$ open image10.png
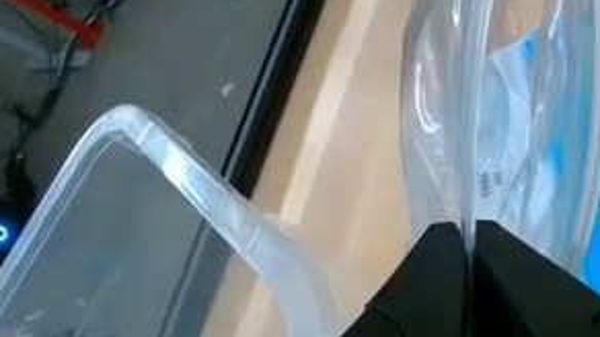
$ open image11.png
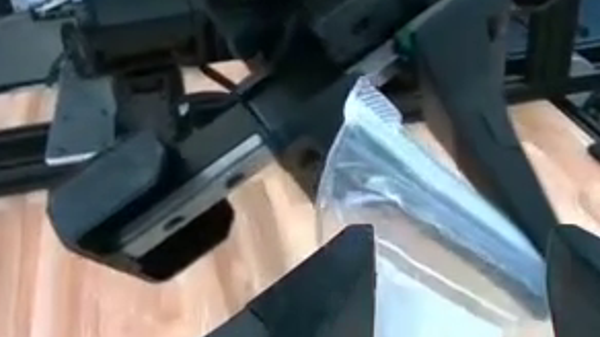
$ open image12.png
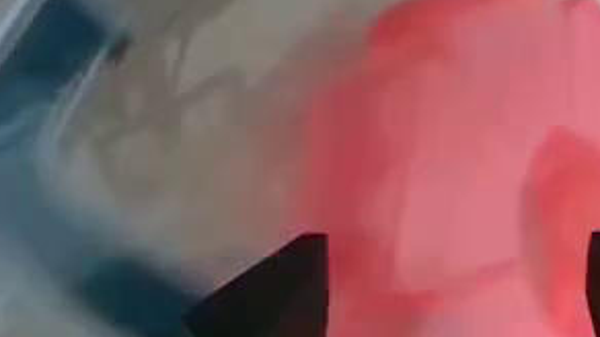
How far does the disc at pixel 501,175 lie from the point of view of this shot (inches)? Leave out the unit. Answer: 6.5
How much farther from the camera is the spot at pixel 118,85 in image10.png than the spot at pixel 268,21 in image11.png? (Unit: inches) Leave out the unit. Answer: 116.7
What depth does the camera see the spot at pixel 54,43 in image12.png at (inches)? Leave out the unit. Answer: 4.6
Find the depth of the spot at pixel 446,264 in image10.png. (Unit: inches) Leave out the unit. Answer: 3.4
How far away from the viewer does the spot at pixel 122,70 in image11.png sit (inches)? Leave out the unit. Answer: 20.5
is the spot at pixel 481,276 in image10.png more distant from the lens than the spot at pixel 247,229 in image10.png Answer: No.
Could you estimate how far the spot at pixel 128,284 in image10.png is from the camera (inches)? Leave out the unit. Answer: 14.9
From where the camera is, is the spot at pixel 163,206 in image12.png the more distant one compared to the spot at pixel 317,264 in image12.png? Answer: Yes.
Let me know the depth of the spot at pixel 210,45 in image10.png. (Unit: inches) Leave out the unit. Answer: 104.8
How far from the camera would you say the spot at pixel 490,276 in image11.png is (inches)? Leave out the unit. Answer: 6.4
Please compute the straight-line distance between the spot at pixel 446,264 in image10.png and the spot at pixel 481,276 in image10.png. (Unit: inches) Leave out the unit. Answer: 0.2
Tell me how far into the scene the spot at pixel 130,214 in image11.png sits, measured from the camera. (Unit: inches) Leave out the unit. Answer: 7.1
